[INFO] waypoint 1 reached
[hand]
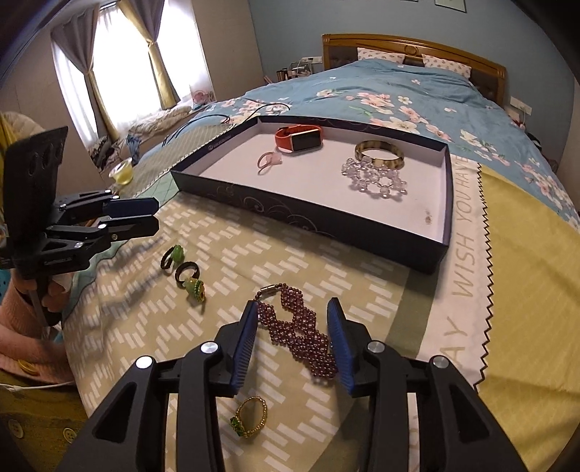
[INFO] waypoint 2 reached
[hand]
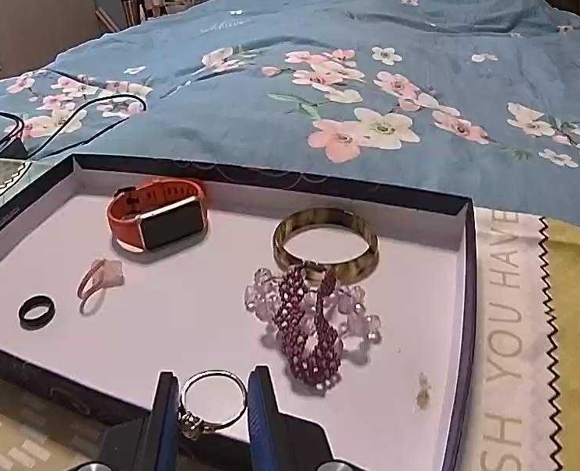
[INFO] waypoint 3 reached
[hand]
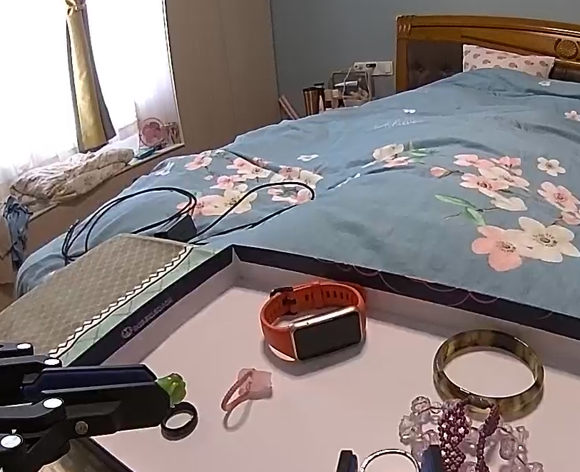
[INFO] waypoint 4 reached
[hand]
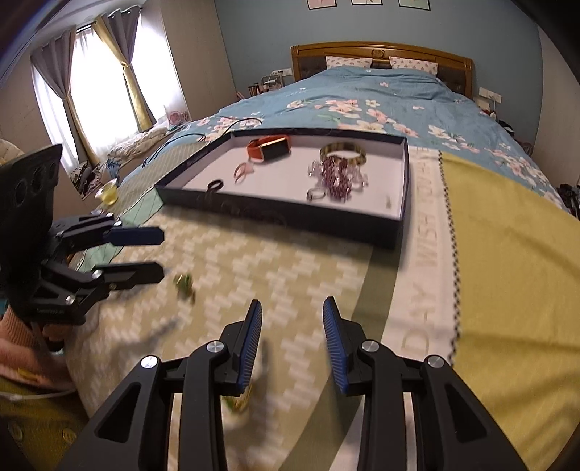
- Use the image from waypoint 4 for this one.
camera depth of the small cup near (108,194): 32.0 centimeters
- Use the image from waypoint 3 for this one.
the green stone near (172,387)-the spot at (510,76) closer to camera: the green stone near (172,387)
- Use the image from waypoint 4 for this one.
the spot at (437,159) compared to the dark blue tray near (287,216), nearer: the dark blue tray near (287,216)
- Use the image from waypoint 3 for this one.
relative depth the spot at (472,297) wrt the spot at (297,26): -246.1 centimeters
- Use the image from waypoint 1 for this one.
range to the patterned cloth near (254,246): 17.8 centimeters
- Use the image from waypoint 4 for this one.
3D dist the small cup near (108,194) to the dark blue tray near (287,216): 39.2 centimeters
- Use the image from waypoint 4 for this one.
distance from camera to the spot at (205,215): 23.5 centimeters
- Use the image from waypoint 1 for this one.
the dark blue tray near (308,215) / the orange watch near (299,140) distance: 14.7 centimeters
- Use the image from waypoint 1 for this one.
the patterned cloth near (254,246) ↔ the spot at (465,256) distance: 17.6 centimeters
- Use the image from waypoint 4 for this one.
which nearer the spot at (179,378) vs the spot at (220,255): the spot at (179,378)
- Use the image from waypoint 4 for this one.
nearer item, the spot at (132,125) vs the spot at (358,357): the spot at (358,357)
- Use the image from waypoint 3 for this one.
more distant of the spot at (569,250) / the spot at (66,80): the spot at (66,80)
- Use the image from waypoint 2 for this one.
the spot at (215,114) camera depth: 59.4 centimeters
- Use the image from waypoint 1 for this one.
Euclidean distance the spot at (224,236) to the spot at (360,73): 169.1 centimeters
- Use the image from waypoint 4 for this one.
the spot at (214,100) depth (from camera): 214.9 centimeters
